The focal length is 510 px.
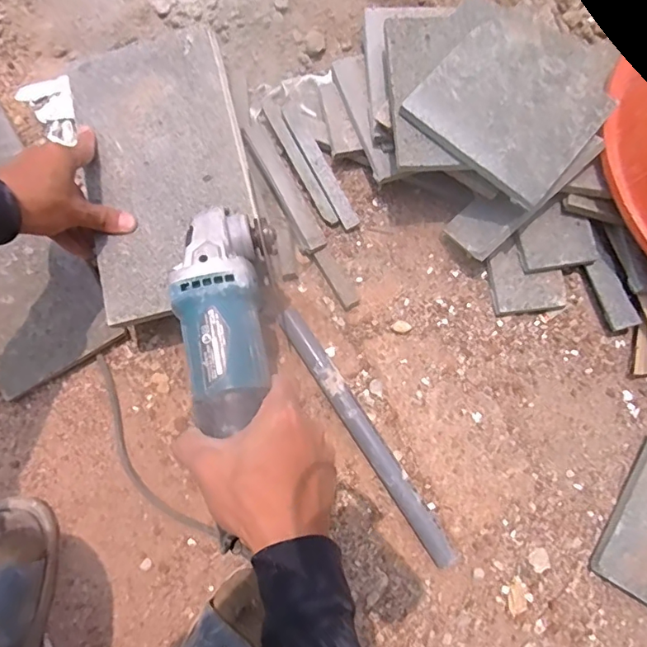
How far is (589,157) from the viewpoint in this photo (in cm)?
46.5

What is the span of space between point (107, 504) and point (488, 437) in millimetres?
369

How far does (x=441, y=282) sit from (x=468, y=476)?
192mm

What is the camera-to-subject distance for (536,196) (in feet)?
1.439

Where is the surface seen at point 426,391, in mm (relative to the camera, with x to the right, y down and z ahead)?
(101, 67, 498)

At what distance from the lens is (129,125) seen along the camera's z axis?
49.6 cm

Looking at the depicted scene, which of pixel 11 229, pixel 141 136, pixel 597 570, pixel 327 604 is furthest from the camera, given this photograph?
pixel 141 136

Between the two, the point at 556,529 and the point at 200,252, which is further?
the point at 556,529

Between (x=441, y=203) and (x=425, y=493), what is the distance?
299 millimetres

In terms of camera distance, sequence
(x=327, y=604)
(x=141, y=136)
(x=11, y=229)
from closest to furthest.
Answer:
(x=327, y=604) < (x=11, y=229) < (x=141, y=136)

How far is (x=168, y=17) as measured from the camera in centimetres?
55.2

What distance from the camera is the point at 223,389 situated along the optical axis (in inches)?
13.58

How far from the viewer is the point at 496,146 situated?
449 mm

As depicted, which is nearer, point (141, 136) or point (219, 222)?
point (219, 222)

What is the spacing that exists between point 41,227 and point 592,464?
524mm

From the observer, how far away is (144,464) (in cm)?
48.8

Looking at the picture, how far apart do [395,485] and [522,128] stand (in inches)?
13.41

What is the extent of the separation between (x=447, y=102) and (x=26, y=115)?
1.444 ft

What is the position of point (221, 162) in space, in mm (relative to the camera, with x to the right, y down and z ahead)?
(-97, -153, 484)

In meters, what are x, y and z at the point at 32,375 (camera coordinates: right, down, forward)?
(-0.283, 0.051, 0.495)

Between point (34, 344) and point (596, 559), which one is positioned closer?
point (596, 559)

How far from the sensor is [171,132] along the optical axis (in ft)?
1.618

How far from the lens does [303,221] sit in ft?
1.685
